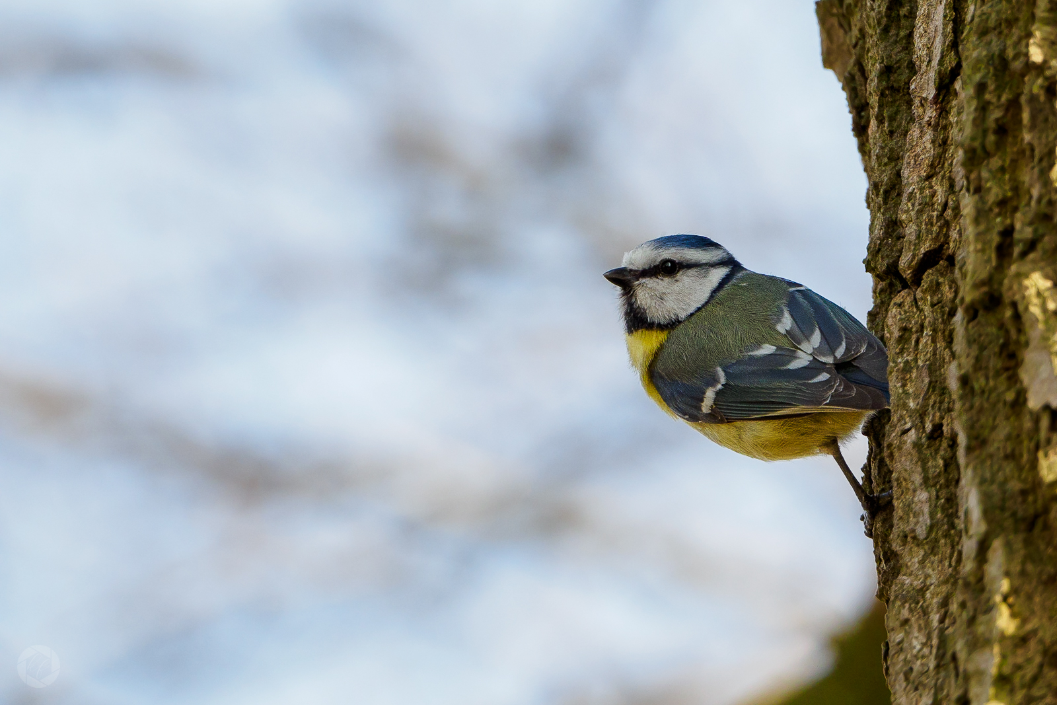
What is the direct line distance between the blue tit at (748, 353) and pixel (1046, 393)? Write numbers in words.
Twelve centimetres.
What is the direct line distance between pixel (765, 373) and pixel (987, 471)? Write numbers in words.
Eleven centimetres.
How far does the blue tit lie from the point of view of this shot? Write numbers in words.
Thirty-one centimetres.
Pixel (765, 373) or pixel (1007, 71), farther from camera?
Pixel (765, 373).
